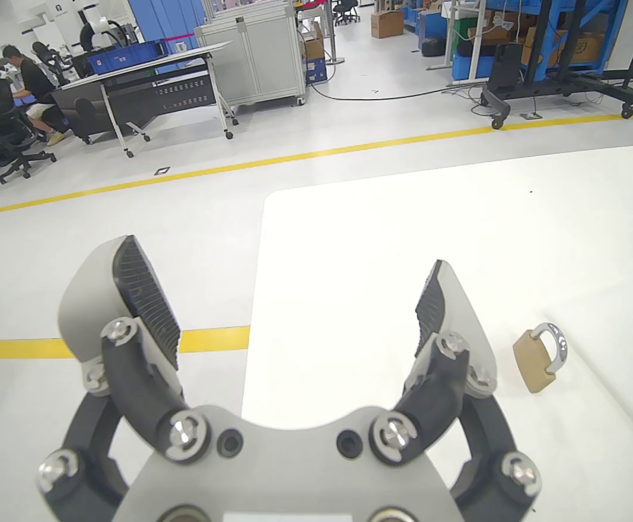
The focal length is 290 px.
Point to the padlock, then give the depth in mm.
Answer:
(537,362), 249 mm

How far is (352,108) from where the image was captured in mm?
2613

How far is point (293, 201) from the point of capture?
478mm

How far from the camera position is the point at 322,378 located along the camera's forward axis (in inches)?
11.24

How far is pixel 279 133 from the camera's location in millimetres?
2459

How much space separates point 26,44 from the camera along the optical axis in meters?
3.16

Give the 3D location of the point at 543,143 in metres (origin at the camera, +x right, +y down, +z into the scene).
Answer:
(1.453, -0.751, 1.812)

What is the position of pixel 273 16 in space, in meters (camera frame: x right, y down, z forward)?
(-0.391, -2.289, 2.456)

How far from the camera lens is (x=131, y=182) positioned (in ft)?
7.23

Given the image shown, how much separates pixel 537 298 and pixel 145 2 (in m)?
7.45

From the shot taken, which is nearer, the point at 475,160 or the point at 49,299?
the point at 49,299

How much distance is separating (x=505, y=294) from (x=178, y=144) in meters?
2.99

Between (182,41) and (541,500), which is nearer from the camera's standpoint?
(541,500)

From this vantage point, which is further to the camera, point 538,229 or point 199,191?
point 199,191

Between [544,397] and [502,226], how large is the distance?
0.22m

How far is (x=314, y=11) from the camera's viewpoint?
321.9 cm

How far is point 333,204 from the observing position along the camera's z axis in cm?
46.3

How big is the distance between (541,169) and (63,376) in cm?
167.8
